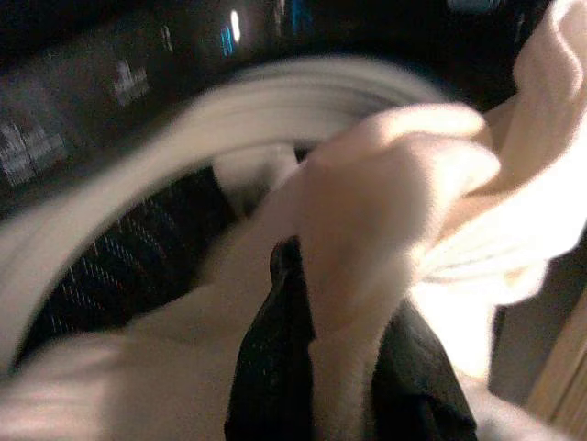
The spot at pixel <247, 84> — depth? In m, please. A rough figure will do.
0.36m
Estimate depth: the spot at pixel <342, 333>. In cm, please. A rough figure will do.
6cm
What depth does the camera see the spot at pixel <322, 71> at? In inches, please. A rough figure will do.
14in
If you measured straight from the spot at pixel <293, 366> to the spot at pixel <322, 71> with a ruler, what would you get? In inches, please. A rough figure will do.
13in
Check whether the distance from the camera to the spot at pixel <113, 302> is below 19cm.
No
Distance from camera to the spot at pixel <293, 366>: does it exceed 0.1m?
No
